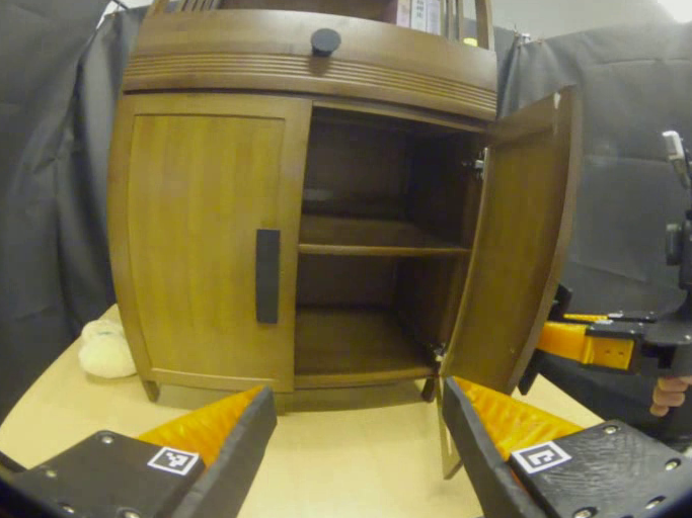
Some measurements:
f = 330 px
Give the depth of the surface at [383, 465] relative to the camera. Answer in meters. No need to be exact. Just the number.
0.44

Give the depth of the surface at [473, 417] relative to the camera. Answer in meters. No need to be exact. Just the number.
0.11

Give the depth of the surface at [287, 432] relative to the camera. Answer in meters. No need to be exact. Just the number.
0.50

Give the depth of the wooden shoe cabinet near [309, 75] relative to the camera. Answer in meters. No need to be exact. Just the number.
0.33

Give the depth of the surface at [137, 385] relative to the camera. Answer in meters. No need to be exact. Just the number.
0.51

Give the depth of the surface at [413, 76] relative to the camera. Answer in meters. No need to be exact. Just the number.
0.34

